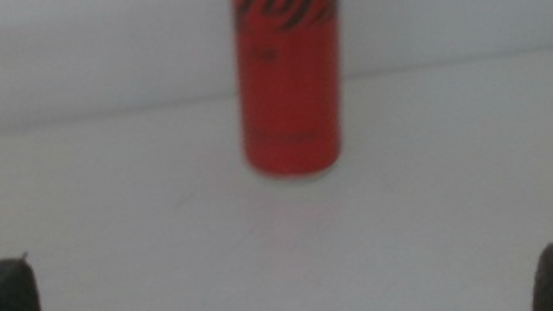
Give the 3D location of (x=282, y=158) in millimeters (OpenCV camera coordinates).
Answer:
(3, 1, 437)

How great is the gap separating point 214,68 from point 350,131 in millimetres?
105

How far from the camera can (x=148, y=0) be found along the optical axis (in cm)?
50.9

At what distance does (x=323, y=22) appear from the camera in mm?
393

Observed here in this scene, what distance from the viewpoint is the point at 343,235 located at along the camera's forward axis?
1.354 feet

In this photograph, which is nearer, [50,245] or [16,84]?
[50,245]

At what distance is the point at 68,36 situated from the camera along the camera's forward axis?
0.51 meters

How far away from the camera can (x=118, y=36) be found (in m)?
0.52

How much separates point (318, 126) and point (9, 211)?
175mm

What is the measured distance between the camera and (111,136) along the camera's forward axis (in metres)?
0.51

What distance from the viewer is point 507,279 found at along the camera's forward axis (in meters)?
0.38

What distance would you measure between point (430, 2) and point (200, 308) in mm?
291

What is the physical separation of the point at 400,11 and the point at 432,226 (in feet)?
0.63

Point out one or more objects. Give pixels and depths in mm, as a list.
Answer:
- cola can [288, 31]: 388 mm

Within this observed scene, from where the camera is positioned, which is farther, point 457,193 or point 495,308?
point 457,193

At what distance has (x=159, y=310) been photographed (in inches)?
14.54

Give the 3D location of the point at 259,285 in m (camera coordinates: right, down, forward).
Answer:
(-0.008, 0.060, 0.381)
